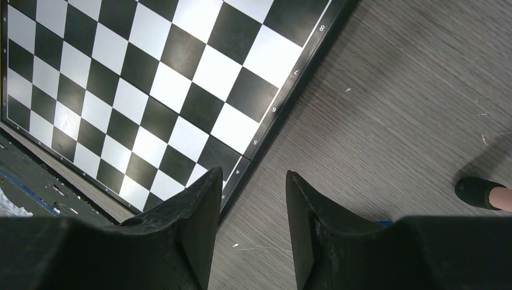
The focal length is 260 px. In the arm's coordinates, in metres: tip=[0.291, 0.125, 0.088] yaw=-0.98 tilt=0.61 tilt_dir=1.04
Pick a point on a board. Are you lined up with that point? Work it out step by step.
Board: at (150, 83)
Going straight down, the gripper lands at: (280, 136)
Gap right in the picture ≈ -0.111 m
Gap up in the picture ≈ 0.042 m
Picture right, in the arm's axes = (cos(yaw), sin(yaw)) = (cos(-0.98), sin(-0.98)) = (0.557, -0.830)
Picture up, in the arm's axes = (-sin(yaw), cos(yaw)) = (0.830, 0.557)
Move = gap right · picture right + gap up · picture up = -0.111 · (0.557, -0.830) + 0.042 · (0.830, 0.557) = (-0.027, 0.116) m
New position = tip + move = (0.291, 0.125) + (-0.027, 0.116) = (0.264, 0.241) m
Distance to move = √((-0.027)² + 0.116²) = 0.119 m
Lined up (within 0.02 m)? 0.119 ≥ 0.02, so no
